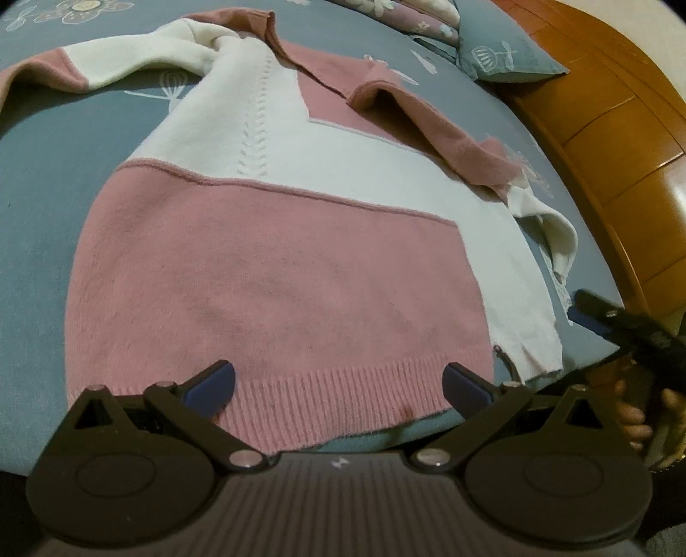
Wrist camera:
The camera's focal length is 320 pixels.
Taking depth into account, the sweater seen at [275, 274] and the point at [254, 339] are 3.8 cm apart.
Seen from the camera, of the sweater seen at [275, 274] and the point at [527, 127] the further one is the point at [527, 127].
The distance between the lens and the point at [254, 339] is 14.8 cm.
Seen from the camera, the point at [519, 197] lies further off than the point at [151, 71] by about 21.5 cm.
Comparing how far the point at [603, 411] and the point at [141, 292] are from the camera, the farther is the point at [141, 292].
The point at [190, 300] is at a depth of 13.9 cm.
